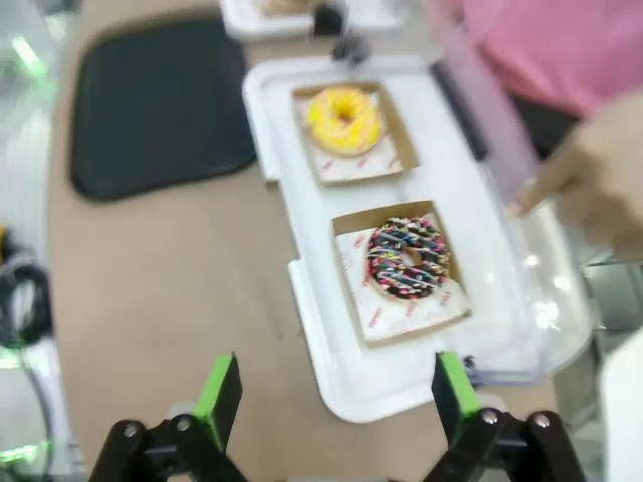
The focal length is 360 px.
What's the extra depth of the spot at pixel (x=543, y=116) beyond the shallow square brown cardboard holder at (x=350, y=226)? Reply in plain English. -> Looks like 105 mm.
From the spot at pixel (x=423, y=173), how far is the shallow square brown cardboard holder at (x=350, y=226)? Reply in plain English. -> About 139 mm apart.
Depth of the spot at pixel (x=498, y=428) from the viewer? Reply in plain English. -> It's 83 mm away.
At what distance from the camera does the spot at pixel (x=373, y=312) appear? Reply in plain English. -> Depth: 388 mm.
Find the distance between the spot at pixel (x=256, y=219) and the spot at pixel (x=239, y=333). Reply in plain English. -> I'd say 130 mm.
